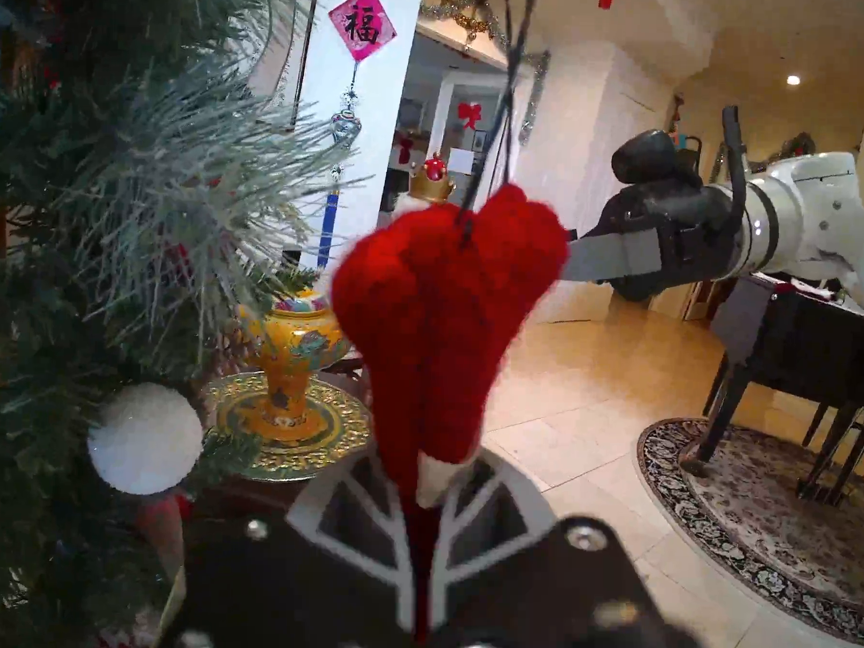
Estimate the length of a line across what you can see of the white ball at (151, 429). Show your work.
True size ≈ 6.7 cm
Edge pixels: (117, 488), (175, 391)
Size in pixels = √((175 - 117)² + (488 - 391)²) = 113 px
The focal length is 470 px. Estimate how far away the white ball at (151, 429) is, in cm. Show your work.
Depth = focal length × true size / size in pixels = 470 × 6.7 / 113 = 27.9 cm
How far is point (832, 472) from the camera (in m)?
2.071
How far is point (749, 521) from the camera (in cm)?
174.4
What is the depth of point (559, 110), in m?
3.803
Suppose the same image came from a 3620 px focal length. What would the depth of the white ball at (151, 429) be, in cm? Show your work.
Depth = focal length × true size / size in pixels = 3620 × 6.7 / 113 = 214.6 cm
